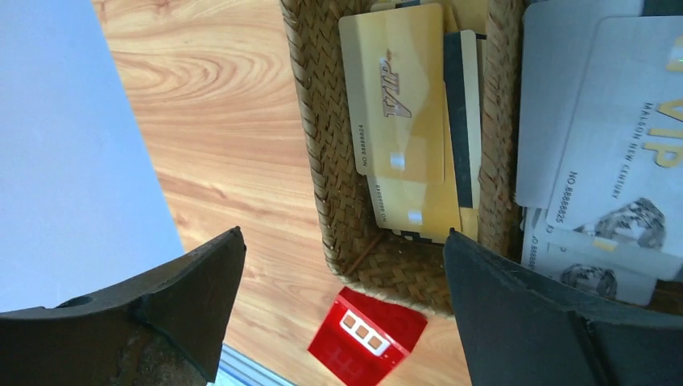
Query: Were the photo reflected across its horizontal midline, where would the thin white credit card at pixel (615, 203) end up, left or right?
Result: right
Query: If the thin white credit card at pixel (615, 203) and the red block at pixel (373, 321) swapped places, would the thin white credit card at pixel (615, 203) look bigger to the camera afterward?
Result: no
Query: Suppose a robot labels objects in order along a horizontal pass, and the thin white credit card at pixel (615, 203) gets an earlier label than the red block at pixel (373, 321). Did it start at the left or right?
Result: right
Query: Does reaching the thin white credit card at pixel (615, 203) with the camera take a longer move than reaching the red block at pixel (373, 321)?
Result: no
